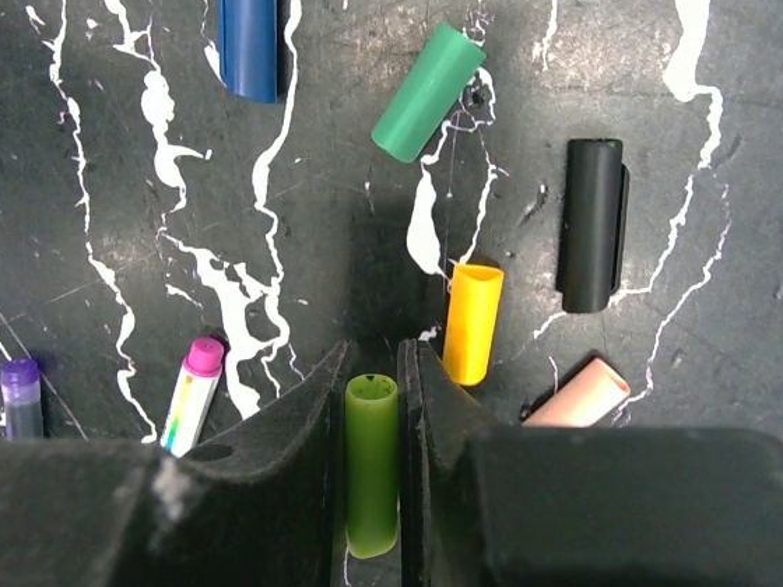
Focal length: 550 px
gripper to the marker at x=202, y=366: go left or go right?
=> Left
gripper to the purple pen: go left or go right?
=> Left
